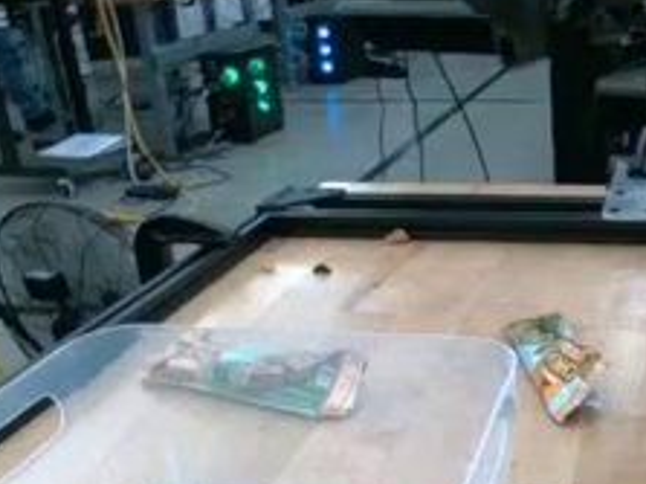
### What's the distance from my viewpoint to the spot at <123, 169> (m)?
3.91 metres

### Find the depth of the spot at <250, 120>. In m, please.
4.11 metres

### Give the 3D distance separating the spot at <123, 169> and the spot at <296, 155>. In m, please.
0.66 metres

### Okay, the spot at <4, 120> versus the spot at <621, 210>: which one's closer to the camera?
The spot at <621, 210>

